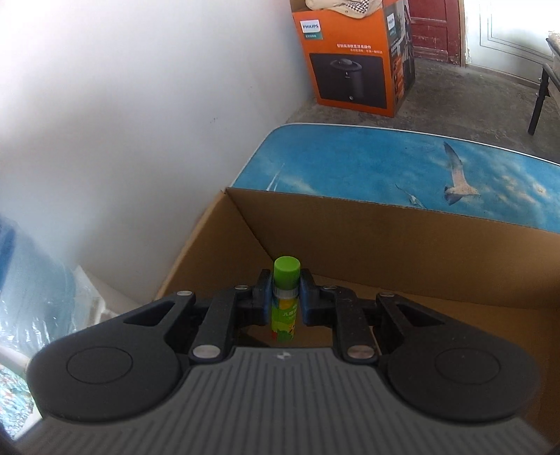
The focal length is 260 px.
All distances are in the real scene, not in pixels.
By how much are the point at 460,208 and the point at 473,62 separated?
1.741m

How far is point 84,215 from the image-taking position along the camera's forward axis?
0.599 metres

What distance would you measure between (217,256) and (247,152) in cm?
98.1

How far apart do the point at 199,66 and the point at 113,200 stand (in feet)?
1.749

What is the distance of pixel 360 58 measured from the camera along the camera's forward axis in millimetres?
944

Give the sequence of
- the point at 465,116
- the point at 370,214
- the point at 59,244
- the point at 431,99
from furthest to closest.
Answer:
the point at 431,99 > the point at 465,116 > the point at 59,244 > the point at 370,214

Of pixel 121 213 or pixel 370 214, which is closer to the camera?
pixel 370 214

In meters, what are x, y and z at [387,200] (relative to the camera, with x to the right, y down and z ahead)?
(0.118, -0.018, 0.279)

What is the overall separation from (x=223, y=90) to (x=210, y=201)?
44.0 cm

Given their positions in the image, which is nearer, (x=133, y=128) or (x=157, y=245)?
(x=133, y=128)

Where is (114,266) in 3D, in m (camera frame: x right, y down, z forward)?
(-0.556, 0.168, 0.720)

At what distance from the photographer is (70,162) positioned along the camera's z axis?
20.74 inches

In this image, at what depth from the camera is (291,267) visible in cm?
12.2

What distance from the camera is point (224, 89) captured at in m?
0.896

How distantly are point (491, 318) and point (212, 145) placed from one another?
97.1 centimetres

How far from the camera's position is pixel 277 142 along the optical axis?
401mm

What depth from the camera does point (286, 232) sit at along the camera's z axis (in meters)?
0.202

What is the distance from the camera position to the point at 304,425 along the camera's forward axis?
36 millimetres

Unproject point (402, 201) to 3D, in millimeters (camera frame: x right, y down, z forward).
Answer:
(133, -16, 271)

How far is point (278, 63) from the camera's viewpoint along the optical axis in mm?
1079

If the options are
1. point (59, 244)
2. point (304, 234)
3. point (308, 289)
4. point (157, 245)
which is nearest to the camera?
point (308, 289)

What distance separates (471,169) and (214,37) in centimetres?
91.8
